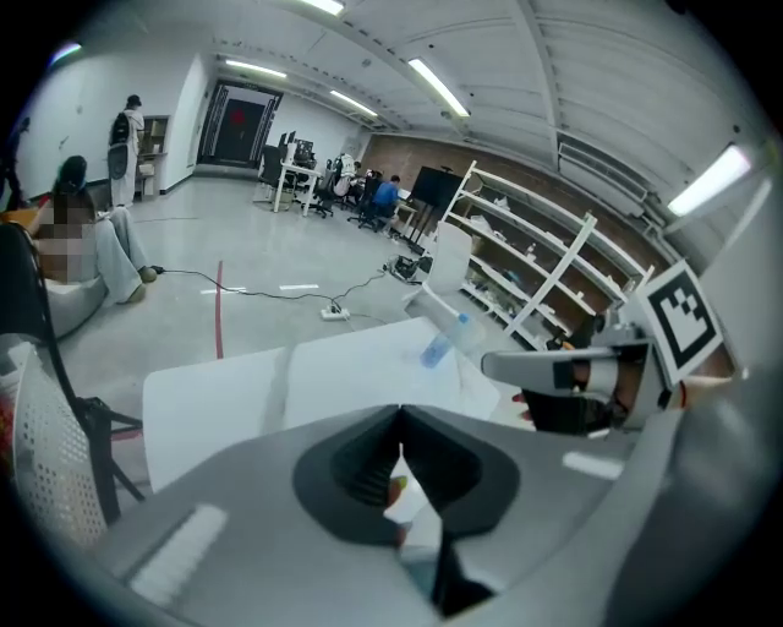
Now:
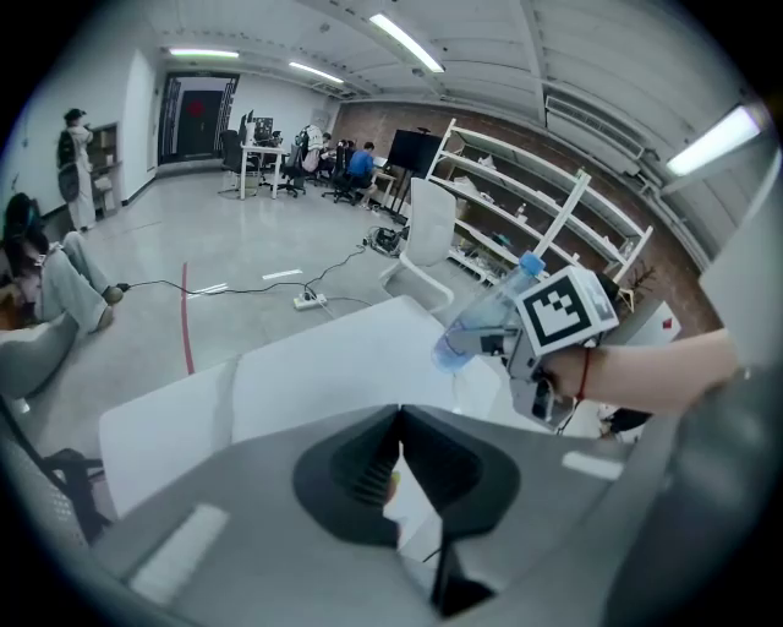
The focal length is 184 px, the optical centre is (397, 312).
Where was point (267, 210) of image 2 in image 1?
[296, 225]
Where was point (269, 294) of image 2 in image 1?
[298, 302]
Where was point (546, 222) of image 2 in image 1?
[553, 261]
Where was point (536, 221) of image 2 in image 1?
[544, 260]
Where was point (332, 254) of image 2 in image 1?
[355, 274]
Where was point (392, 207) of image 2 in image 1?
[410, 237]
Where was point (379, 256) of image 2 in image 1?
[398, 282]
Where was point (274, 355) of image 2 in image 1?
[323, 348]
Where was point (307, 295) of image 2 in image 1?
[334, 308]
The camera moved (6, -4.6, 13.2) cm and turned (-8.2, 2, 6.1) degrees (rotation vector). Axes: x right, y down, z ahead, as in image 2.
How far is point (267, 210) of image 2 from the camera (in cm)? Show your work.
In image 1: (296, 225)
Lens distortion: too large to triangulate
Depth by eye ≈ 187.1 cm
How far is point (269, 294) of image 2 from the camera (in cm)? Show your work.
In image 1: (298, 302)
Lens distortion: too large to triangulate
Depth by eye ≈ 101.2 cm
